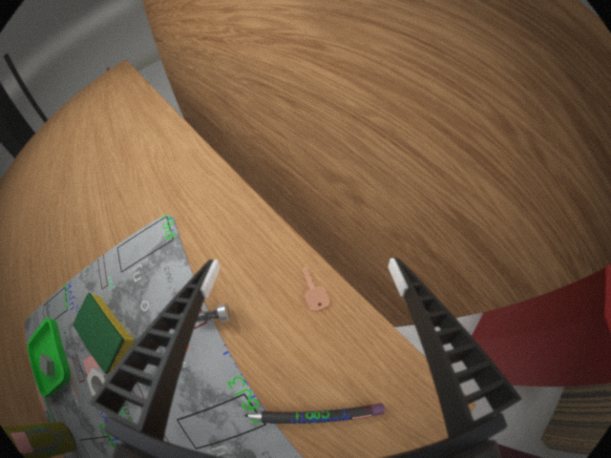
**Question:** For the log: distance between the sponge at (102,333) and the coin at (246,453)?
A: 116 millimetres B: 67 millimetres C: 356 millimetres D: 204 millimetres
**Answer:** D: 204 millimetres

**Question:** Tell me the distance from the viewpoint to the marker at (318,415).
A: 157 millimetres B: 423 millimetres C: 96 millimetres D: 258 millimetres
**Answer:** A: 157 millimetres

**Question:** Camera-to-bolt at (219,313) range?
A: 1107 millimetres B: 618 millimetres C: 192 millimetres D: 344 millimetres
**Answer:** C: 192 millimetres

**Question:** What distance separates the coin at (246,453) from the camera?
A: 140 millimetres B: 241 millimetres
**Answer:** A: 140 millimetres

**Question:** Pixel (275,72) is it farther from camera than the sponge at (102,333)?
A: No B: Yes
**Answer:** B: Yes

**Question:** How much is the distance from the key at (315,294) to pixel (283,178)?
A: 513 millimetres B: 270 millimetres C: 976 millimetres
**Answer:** A: 513 millimetres

